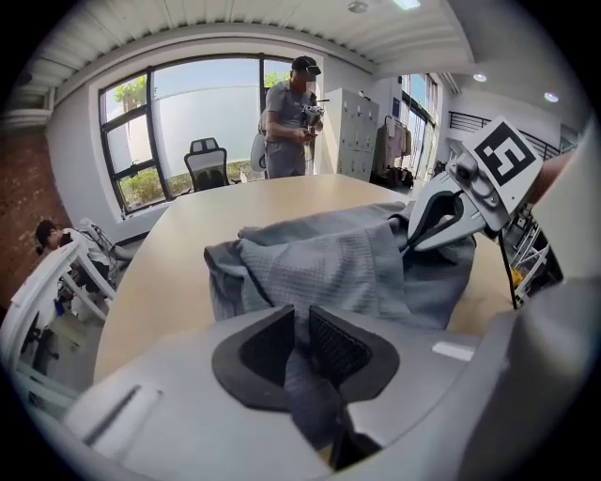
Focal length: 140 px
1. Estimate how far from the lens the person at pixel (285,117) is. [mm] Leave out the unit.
859
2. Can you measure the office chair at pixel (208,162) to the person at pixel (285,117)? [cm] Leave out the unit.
115.7
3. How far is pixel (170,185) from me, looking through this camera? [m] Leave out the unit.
1.709
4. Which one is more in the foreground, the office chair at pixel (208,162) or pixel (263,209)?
pixel (263,209)
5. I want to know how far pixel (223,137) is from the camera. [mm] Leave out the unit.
1771
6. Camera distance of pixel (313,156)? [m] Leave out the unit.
2.465
